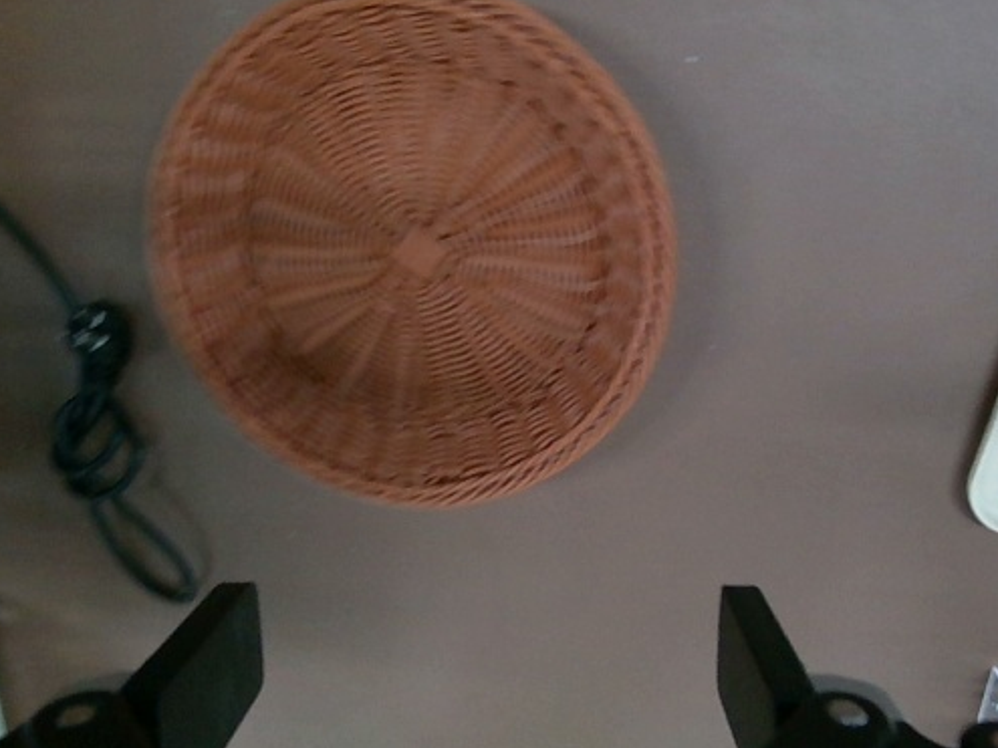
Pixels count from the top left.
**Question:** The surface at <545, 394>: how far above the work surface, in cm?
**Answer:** Approximately 2.6 centimeters.

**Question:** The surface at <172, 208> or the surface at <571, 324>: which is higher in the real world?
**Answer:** The surface at <172, 208>.

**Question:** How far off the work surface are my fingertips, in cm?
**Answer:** Approximately 32.7 centimeters.

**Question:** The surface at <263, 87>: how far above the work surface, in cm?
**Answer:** Approximately 2.9 centimeters.

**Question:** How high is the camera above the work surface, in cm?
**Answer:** Approximately 46.6 centimeters.

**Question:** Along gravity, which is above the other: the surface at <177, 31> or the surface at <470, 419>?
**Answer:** The surface at <470, 419>.

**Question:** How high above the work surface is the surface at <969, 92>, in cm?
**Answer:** Approximately 0.0 centimeters.

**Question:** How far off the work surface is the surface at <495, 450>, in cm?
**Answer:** Approximately 3.8 centimeters.

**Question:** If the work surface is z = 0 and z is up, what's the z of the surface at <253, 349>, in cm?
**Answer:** Approximately 2.4 centimeters.

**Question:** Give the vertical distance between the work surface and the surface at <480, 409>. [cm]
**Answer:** Approximately 1.9 centimeters.

